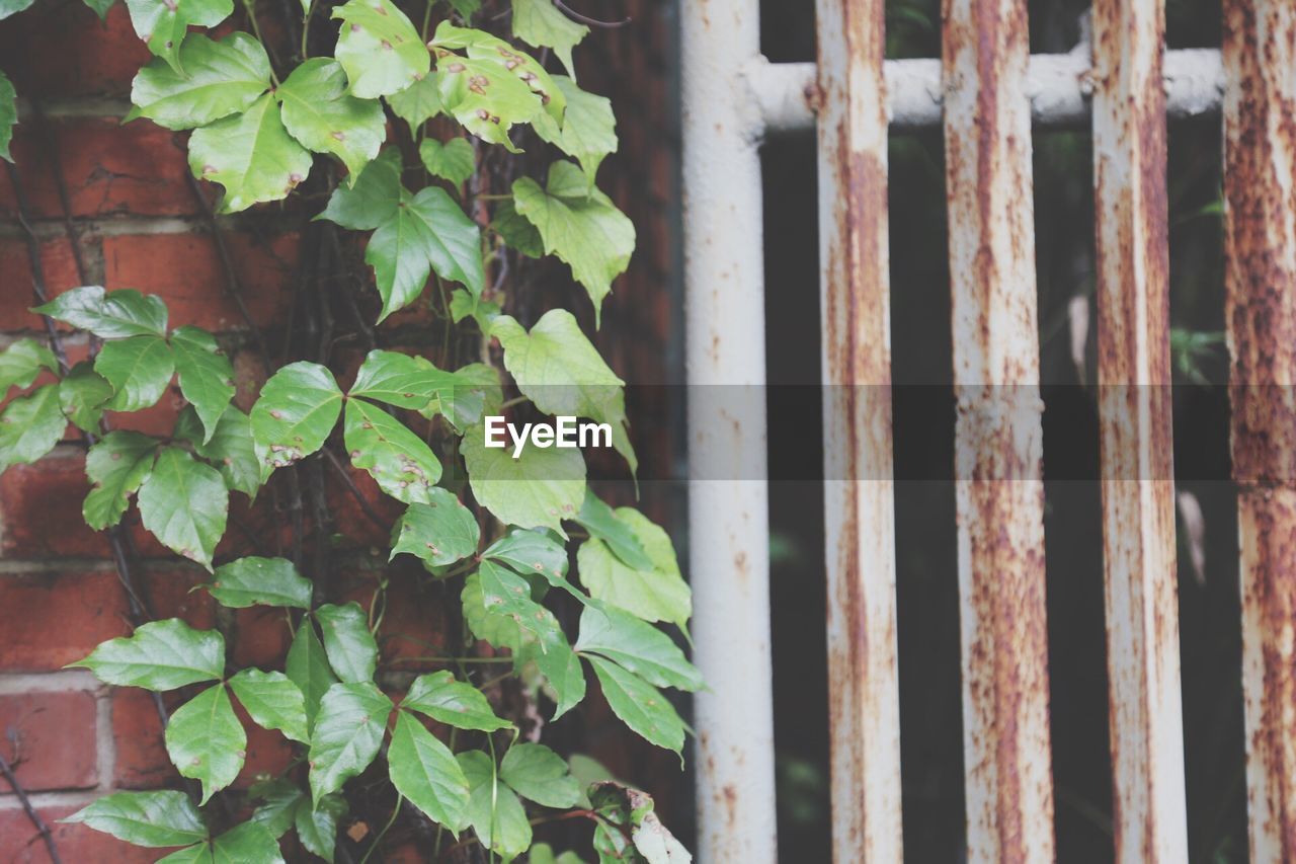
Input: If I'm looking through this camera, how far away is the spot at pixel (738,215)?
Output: 39.8 inches.
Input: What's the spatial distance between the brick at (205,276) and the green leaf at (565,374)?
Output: 10.7 inches.
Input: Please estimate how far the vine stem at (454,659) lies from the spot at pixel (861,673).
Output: 11.9 inches.
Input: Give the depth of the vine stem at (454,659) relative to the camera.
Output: 34.6 inches.
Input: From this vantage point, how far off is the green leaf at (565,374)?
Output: 32.6 inches.
